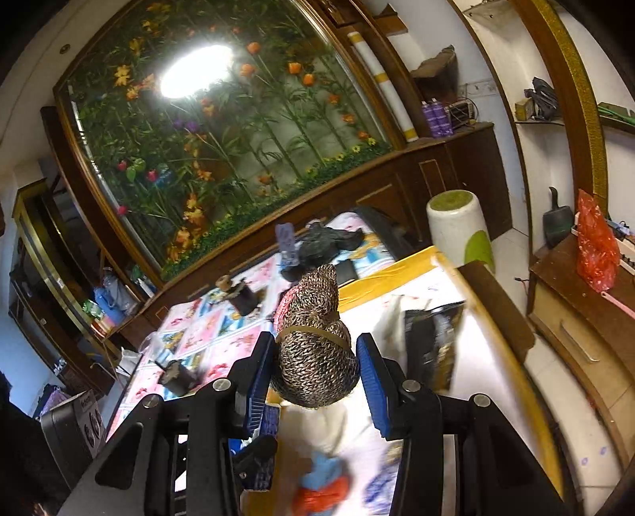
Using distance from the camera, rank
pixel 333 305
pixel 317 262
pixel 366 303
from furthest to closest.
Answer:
pixel 317 262, pixel 366 303, pixel 333 305

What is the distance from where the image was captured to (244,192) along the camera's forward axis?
138.7cm

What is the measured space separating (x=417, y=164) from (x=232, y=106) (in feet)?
3.595

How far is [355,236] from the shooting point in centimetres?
50.5

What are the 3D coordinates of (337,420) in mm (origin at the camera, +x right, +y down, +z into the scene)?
(21, 160, 204)

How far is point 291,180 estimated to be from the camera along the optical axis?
4.523 ft

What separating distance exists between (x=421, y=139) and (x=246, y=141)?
103.9 cm

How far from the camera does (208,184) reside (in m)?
1.320

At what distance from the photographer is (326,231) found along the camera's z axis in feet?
1.914

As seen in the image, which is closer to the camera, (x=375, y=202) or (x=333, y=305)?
(x=333, y=305)

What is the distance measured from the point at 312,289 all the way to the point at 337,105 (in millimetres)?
1416

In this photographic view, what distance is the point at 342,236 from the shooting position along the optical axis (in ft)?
1.702

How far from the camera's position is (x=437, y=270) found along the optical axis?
29.5 cm

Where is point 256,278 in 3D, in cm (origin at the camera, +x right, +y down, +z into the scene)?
(-16.9, 5.5, 65.9)

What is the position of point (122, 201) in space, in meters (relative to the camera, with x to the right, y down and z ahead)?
(-1.360, -0.428, 1.285)

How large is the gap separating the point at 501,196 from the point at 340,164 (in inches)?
41.38

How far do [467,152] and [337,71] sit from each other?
86.5cm

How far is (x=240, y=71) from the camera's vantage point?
104.9cm

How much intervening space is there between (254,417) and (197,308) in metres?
0.743

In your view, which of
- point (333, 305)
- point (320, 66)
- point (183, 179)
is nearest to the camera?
point (333, 305)

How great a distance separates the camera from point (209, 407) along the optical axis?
0.062 m

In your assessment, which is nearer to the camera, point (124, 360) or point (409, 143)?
point (409, 143)

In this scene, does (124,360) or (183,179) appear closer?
(183,179)
